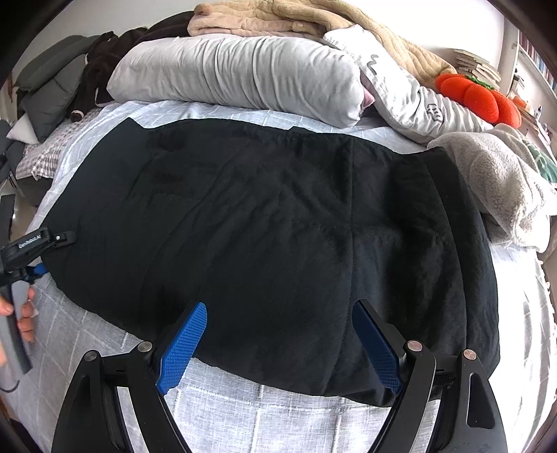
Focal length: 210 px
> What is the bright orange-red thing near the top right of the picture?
It is a soft, rounded orange-red object that looks like a plush cushion or toy.
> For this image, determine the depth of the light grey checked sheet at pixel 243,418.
Looks like 13.4 centimetres.
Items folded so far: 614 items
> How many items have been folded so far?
614 items
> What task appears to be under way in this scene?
Someone seems to be spreading out or folding a piece of fabric on a bed using hand-held grippers.
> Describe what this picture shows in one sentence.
A large piece of dark cloth lies spread across a bed with pillows and blankets behind it, while black grippers with blue inner pads reach in from the edges.
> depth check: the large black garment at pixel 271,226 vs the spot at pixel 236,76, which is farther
The spot at pixel 236,76 is farther.
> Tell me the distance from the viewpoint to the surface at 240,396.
The camera is 14.7 centimetres from the surface at 240,396.
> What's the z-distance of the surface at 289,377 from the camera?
It's roughly 11.9 centimetres from the lens.
